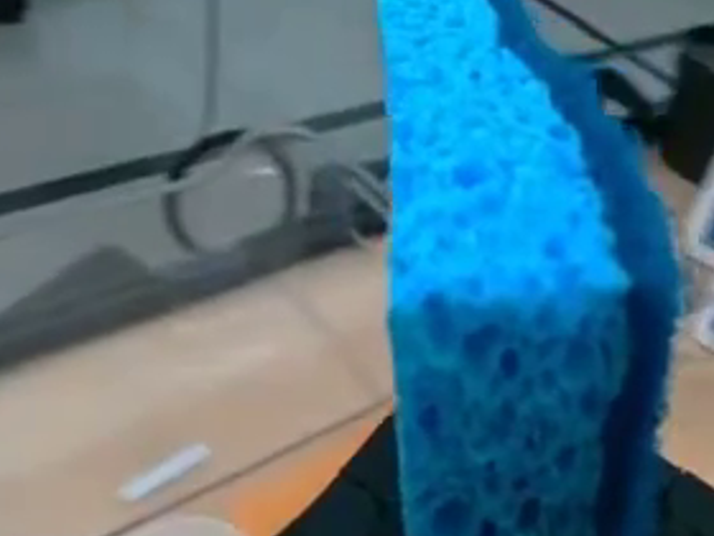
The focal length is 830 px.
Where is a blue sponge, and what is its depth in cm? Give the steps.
Location: (521, 315)
Edges: (391, 341), (669, 334)
Span in pixels = √((669 − 391)² + (341 − 334)²) = 278 px
True span ≈ 1.9 cm
Distance = focal length × true span / span in pixels = 830 × 1.9 / 278 = 5.7 cm
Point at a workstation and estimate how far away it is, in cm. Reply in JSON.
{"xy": [253, 419], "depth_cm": 42.7}
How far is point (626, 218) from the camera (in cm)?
5.9
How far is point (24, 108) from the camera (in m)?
2.04
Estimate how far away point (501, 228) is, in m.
0.06
